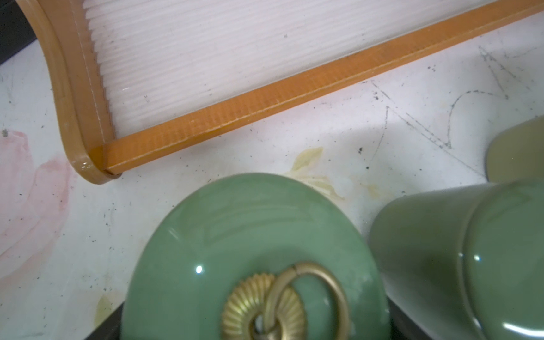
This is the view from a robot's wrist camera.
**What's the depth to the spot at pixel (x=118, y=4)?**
roughly 0.173 meters

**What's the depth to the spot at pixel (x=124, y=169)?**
roughly 0.131 meters

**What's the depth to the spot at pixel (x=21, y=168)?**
roughly 0.143 meters

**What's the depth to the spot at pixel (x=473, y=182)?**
roughly 0.177 meters

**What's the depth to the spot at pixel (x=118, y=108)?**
roughly 0.157 meters

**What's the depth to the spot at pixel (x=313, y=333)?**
roughly 0.064 meters

